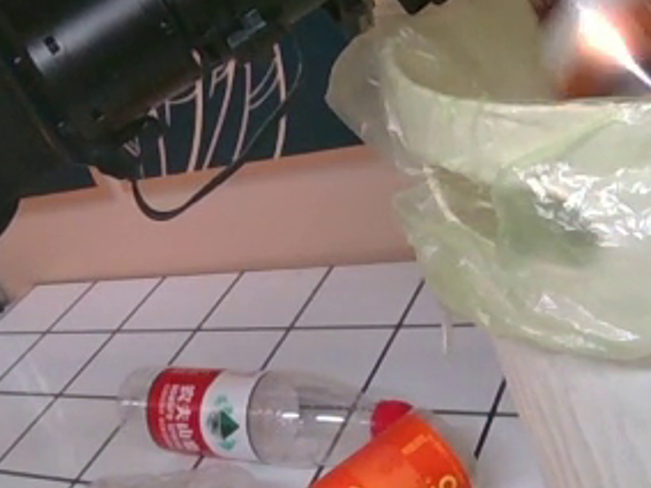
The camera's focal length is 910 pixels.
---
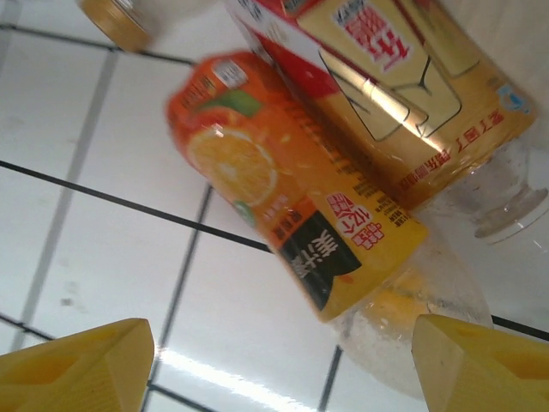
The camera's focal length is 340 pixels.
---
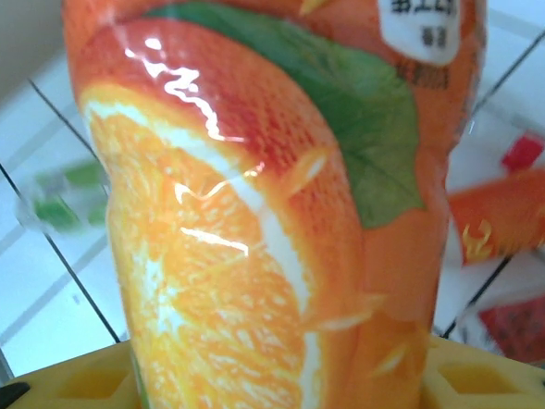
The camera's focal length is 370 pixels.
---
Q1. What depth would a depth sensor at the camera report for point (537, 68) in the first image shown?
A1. ~423 mm

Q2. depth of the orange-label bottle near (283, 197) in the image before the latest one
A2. ~139 mm

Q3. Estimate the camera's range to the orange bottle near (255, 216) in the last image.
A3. ~51 mm

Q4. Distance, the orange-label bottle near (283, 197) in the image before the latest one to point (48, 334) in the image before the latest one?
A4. ~193 mm

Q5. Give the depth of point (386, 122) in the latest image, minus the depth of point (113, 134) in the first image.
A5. -258 mm

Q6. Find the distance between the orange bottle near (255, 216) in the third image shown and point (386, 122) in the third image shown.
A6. ~24 mm

